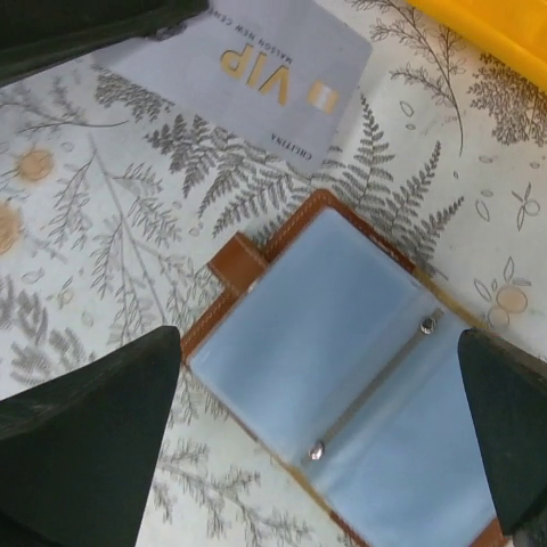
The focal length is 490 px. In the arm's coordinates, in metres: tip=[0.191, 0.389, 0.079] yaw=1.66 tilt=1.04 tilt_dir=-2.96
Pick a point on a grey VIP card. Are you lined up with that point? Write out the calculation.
Grey VIP card: at (244, 68)
Where the gripper would land, going straight down: (343, 344)
Offset right in the picture ≈ -0.025 m
Offset up in the picture ≈ 0.092 m
Picture right, in the arm's axes = (cos(yaw), sin(yaw)) = (cos(1.66), sin(1.66)) = (-0.089, 0.996)
Picture up, in the arm's axes = (-sin(yaw), cos(yaw)) = (-0.996, -0.089)
Move = offset right * picture right + offset up * picture up = -0.025 * (-0.089, 0.996) + 0.092 * (-0.996, -0.089) = (-0.089, -0.033) m
Target = tip + move = (0.191, 0.389) + (-0.089, -0.033) = (0.102, 0.356) m
Length of the move = sqrt((-0.089)^2 + (-0.033)^2) = 0.095 m
Lined up (within 0.02 m)? 0.095 >= 0.02, so no
